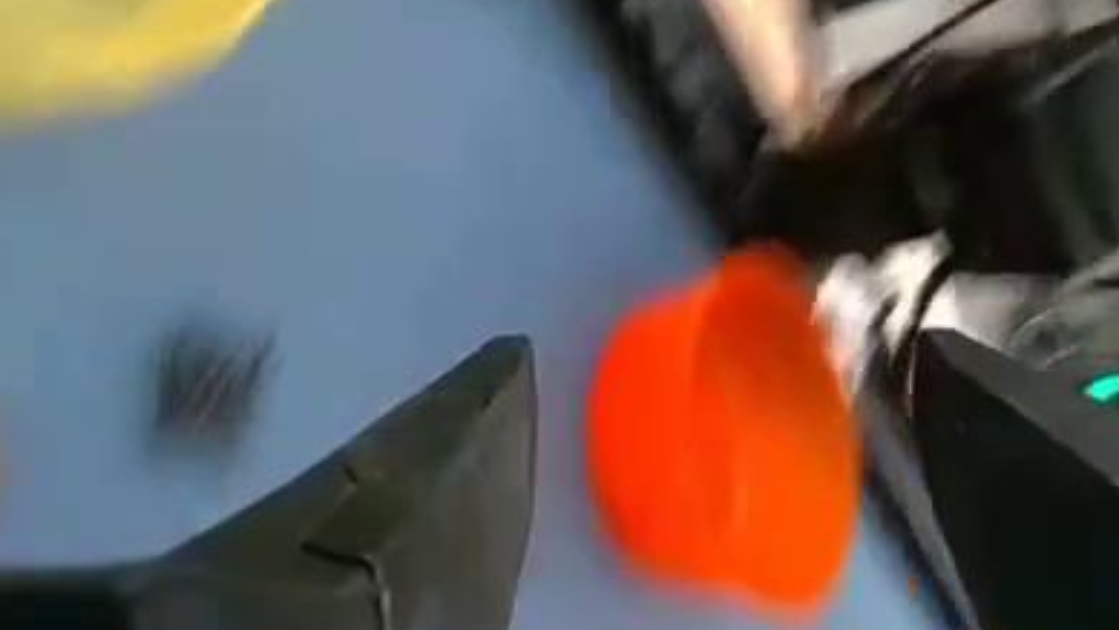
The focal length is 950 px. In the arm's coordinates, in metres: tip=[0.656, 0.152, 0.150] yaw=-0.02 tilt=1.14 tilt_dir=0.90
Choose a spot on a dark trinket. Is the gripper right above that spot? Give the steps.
Dark trinket: pixel (214, 375)
Going straight down, the gripper lands at: (113, 493)
Offset right in the picture ≈ 0.012 m
Offset up in the picture ≈ 0.026 m
Picture right, in the arm's axes = (cos(yaw), sin(yaw)) = (cos(-0.02), sin(-0.02)) = (1.000, -0.020)
Picture up, in the arm's axes = (-sin(yaw), cos(yaw)) = (0.020, 1.000)
Move = offset right × picture right + offset up × picture up = 0.012 × (1.000, -0.020) + 0.026 × (0.020, 1.000) = (0.013, 0.026) m
Goal = tip + move = (0.656, 0.152) + (0.013, 0.026) = (0.669, 0.178) m
Length of the move = √(0.013² + 0.026²) = 0.029 m
Lined up (within 0.02 m)? 0.029 ≥ 0.02, so no
